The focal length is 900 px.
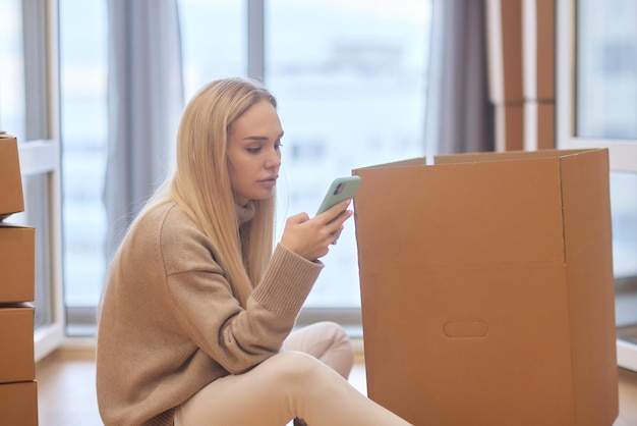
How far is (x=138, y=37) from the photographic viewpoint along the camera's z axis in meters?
3.05

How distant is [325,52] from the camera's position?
3307mm

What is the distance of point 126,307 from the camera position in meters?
1.63

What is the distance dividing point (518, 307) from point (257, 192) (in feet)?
1.73

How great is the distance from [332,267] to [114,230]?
0.82 metres

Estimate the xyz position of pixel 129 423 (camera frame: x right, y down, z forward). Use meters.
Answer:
(-0.33, 0.37, 1.59)

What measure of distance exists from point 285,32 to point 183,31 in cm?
37

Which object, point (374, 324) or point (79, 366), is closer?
point (374, 324)

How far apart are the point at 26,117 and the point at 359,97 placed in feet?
3.87

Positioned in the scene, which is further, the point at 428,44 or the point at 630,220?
the point at 428,44

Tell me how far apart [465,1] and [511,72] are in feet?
1.04

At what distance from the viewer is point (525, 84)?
9.59 feet

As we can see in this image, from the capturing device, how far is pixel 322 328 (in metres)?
2.07

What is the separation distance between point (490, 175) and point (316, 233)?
32cm

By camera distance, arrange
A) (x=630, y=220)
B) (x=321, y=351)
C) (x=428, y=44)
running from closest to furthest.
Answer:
(x=321, y=351)
(x=630, y=220)
(x=428, y=44)

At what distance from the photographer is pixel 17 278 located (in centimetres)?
181

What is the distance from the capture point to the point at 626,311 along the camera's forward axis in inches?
105

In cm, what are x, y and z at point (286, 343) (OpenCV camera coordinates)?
(-7, 29, 200)

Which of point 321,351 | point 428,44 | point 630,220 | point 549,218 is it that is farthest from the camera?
point 428,44

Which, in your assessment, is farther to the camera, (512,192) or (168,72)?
(168,72)

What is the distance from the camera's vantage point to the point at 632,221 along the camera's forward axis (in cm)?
262

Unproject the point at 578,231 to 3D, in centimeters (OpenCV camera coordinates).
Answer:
(46, 3, 160)

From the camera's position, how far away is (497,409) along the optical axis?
1603mm
